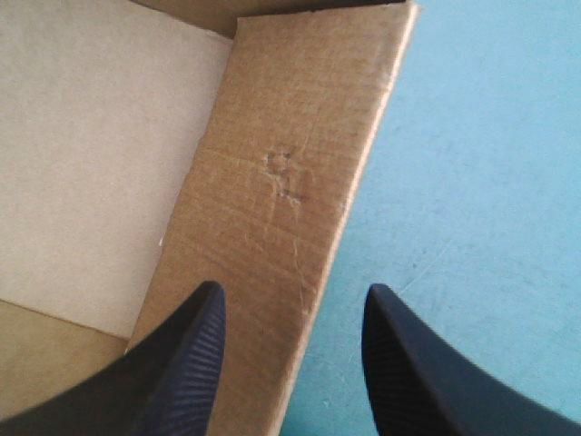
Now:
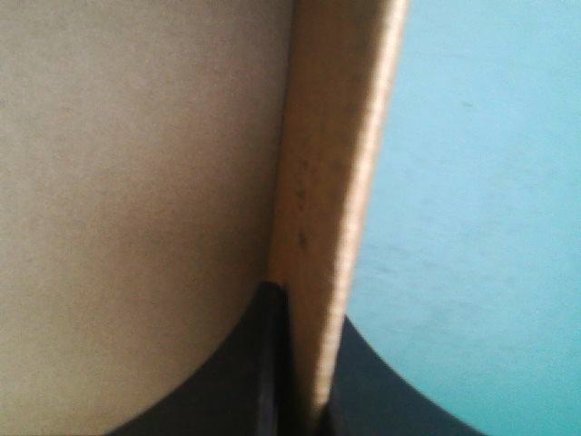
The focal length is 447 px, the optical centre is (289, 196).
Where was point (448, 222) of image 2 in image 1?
out of view
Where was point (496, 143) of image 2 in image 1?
out of view
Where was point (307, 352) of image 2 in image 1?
on the gripper
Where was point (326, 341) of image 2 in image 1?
moved
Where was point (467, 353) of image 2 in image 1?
out of view
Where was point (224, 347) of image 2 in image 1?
on the gripper
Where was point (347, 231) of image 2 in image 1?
moved
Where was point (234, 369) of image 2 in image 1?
on the gripper
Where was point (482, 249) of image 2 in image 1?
out of view
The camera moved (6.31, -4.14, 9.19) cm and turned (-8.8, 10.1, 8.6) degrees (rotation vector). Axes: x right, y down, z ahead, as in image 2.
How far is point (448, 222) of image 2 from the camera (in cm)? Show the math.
Match in image 1: out of view, so can't triangulate
Depth by eye ≈ 19.5 cm
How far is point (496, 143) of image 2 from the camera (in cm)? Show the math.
Match in image 1: out of view, so can't triangulate
Depth by eye ≈ 19.5 cm
